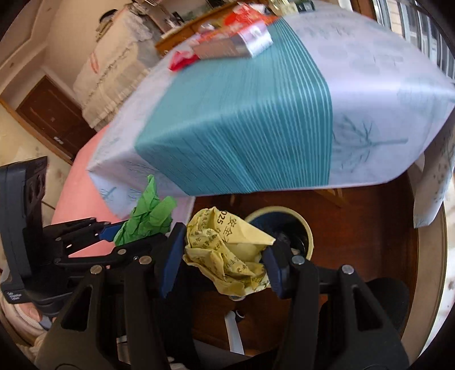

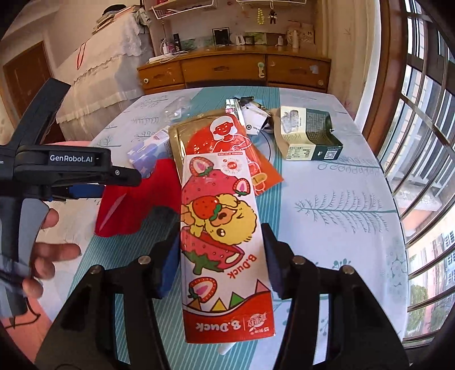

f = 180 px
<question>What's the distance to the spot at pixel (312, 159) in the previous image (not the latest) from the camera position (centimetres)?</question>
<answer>16.0</answer>
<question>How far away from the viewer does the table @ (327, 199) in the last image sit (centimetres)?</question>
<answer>18.9</answer>
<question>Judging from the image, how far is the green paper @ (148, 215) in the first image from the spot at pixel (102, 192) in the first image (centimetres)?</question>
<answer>30.6</answer>
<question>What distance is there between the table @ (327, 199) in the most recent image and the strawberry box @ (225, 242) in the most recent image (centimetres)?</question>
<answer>15.8</answer>
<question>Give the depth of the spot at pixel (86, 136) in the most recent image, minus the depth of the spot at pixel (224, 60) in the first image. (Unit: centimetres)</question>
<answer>114.5</answer>
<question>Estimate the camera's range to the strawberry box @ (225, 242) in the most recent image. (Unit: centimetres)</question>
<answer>9.6</answer>
